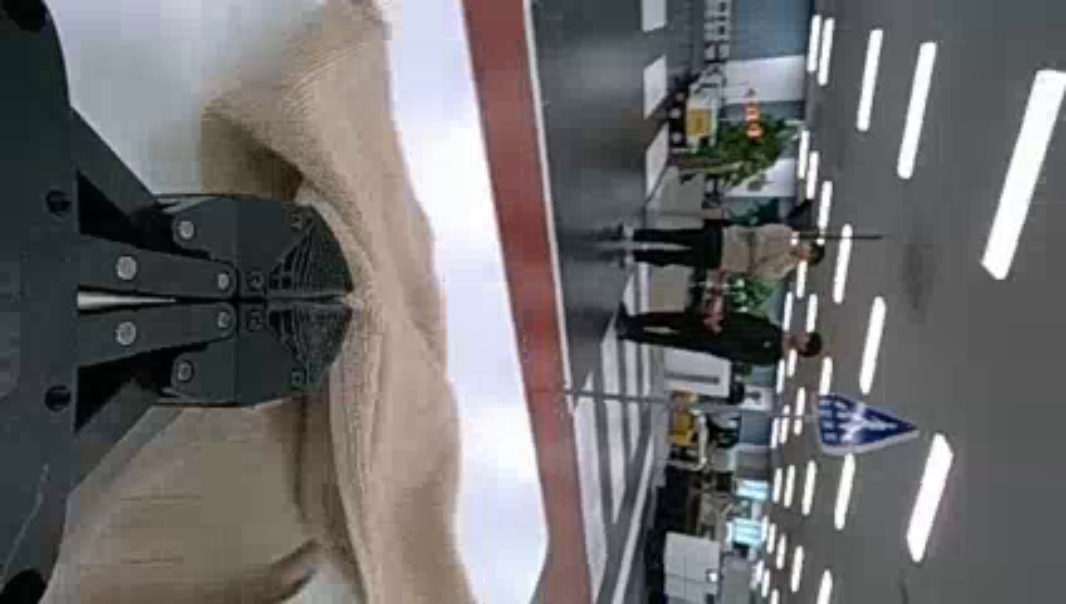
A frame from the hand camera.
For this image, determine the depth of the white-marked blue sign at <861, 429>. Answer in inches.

The white-marked blue sign at <861, 429> sits about 116.6 in away.

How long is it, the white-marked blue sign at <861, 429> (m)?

I'd say 0.470 m.

